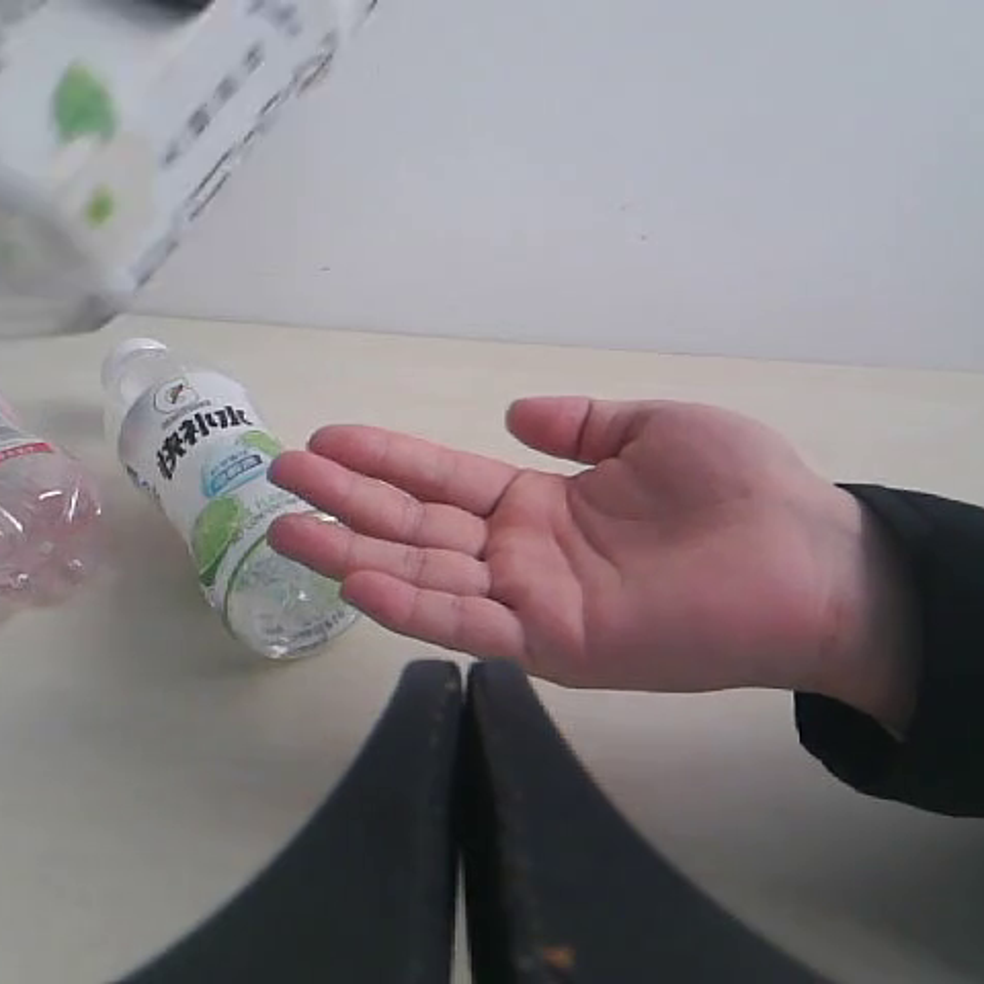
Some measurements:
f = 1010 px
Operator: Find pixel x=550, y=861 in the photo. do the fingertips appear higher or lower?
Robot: higher
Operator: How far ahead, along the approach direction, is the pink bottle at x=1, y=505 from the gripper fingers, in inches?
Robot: 10.1 inches
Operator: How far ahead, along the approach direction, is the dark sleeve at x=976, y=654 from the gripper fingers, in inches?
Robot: 4.0 inches
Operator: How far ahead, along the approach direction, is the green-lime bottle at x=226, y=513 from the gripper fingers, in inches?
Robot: 10.1 inches
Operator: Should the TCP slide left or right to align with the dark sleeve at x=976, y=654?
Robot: right
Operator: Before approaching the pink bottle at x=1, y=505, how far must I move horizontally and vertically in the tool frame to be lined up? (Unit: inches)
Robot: left: 6.7 inches / down: 3.2 inches
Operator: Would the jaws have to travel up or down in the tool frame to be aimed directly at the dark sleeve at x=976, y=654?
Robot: down
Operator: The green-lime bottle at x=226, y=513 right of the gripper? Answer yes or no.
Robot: no
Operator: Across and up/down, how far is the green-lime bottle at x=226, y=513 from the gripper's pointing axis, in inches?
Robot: left: 3.4 inches / down: 3.4 inches
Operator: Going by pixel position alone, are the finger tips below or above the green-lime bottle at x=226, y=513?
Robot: below
